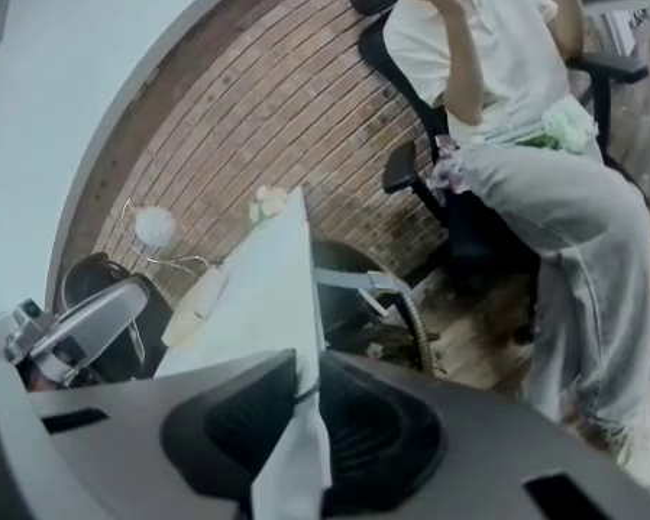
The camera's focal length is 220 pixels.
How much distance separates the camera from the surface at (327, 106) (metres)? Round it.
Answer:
0.66 m
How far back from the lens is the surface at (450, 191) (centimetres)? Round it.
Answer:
62 cm
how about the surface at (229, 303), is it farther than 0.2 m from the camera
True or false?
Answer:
true
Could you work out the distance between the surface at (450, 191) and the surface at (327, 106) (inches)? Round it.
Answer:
20 in
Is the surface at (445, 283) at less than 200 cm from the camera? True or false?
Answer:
true
